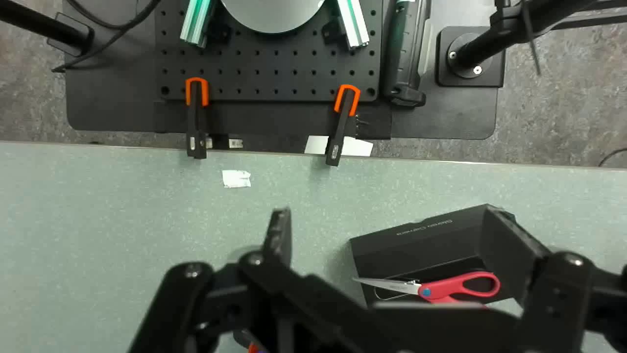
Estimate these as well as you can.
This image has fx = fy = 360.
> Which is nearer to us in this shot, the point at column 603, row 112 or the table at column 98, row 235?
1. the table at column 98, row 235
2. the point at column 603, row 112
1
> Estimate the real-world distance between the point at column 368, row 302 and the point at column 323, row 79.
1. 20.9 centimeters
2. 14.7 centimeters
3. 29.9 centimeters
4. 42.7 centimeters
3
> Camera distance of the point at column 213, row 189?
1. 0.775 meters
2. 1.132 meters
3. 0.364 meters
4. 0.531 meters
4
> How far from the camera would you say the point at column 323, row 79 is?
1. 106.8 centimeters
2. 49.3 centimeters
2
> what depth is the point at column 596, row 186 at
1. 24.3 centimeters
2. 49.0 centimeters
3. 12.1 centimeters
2
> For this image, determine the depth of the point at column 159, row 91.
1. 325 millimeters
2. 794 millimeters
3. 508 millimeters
3
